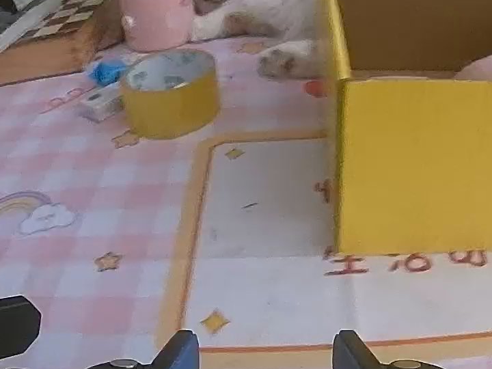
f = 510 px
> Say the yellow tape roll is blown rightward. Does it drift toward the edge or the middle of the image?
the middle
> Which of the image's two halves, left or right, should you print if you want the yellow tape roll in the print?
left
